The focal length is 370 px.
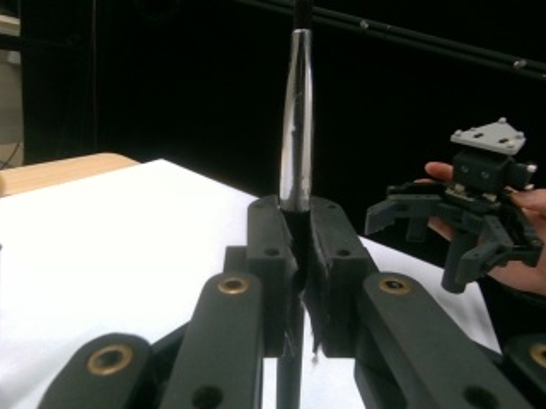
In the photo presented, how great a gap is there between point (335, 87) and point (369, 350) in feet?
3.650

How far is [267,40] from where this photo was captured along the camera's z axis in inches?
45.09

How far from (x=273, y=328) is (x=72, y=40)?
1434 millimetres

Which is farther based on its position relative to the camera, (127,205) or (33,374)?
(127,205)

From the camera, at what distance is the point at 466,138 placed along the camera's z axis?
13.32 inches

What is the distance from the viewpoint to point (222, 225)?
0.442 metres

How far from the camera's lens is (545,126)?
0.955 metres

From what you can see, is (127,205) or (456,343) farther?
(127,205)

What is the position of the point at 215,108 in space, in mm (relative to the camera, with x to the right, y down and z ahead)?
(-198, -331, 1265)

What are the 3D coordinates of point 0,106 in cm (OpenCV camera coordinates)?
(-112.1, -40.4, 146.3)

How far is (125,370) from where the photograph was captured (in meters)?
0.050

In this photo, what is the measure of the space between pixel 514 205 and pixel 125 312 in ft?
1.115

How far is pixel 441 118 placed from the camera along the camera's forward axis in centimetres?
102.9

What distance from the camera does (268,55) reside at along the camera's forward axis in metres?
1.154

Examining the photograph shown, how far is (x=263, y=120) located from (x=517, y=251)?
996 mm

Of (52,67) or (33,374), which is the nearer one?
(33,374)

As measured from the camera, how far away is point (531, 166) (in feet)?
1.060

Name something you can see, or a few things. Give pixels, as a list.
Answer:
- brush (297, 128)
